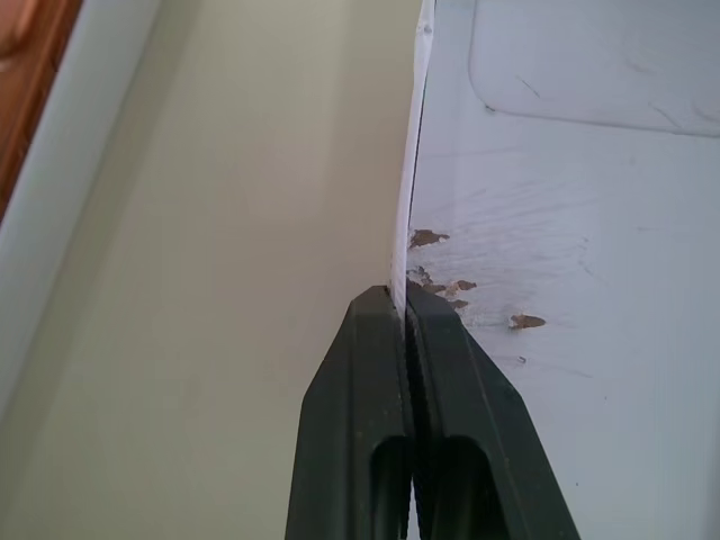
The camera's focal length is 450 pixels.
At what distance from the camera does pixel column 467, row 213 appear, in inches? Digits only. 4.5
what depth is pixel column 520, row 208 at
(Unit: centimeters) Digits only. 11.4
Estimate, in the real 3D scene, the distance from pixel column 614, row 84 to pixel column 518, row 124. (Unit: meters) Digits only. 0.029
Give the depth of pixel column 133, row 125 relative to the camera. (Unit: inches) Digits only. 4.7
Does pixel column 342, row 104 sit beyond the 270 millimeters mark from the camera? no
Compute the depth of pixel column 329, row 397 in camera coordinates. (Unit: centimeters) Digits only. 6.4
